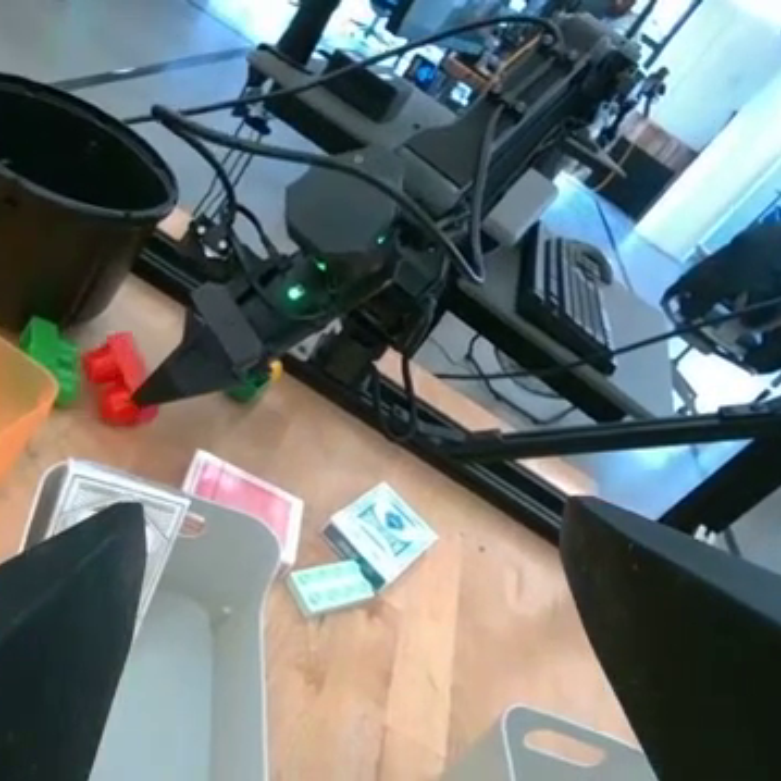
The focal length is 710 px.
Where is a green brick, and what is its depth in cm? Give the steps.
Pixel: (42, 338)
Endpoints: (31, 318), (78, 397)
Apparent size = √((78 − 31)² + (397 − 318)²) = 92 px
Real size ≈ 6.8 cm
Depth = focal length × real size ÷ apparent size = 710 × 6.8 ÷ 92 = 52.5 cm
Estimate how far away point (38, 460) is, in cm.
46.3
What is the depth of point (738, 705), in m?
0.071
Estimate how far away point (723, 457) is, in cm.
66.8
